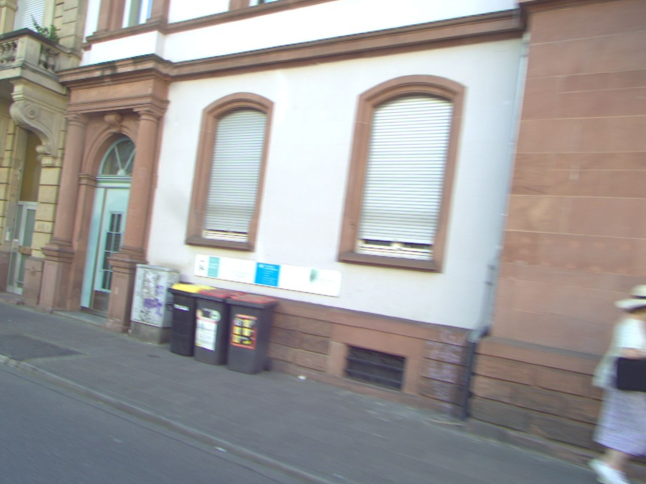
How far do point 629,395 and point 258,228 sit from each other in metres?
5.25

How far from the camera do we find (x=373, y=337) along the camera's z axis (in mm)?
6529

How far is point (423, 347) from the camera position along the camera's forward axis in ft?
20.4

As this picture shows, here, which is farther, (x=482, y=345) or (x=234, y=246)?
(x=234, y=246)

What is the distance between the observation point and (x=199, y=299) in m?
7.11

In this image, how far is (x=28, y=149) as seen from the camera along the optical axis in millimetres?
11477

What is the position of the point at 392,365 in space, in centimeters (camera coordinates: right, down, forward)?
(93, 161, 655)

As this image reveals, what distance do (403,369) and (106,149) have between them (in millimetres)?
7563

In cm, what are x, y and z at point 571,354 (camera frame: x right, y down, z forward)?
(252, 110, 503)

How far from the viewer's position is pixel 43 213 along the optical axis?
33.9 ft

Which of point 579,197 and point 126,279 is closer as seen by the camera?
point 579,197

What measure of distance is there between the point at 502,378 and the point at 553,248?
1.44 metres

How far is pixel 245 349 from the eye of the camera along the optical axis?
6.68 metres

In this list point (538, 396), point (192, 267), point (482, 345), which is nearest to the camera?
point (538, 396)

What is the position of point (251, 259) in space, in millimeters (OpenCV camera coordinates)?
(-1157, 276, 7742)

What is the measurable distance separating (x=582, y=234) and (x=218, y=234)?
5.60 meters

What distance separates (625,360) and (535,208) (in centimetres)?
177

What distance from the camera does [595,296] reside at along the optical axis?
5.05 m

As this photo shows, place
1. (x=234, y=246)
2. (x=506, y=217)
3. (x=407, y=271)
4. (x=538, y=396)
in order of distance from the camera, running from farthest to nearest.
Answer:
(x=234, y=246) → (x=407, y=271) → (x=506, y=217) → (x=538, y=396)

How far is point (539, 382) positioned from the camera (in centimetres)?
510

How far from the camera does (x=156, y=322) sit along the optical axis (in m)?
7.96

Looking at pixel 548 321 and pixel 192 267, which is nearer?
pixel 548 321

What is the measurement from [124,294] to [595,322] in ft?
23.9
